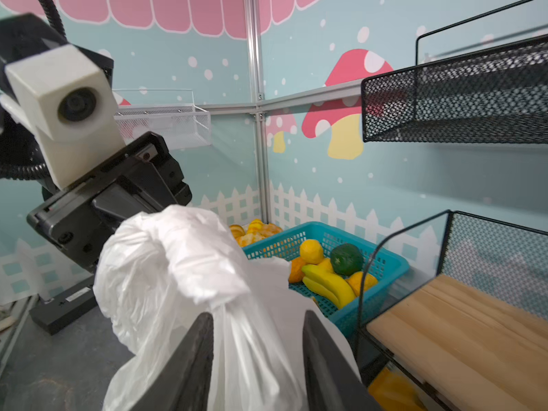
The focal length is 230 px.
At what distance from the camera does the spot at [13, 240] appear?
It's about 533 mm away.
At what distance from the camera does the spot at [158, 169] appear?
It's about 188 mm away.
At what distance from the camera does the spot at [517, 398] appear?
It's about 191 mm away.
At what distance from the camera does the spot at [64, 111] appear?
It's about 99 mm away.
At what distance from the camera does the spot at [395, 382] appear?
It's about 264 mm away.
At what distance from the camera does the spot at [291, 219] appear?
It's about 845 mm away.
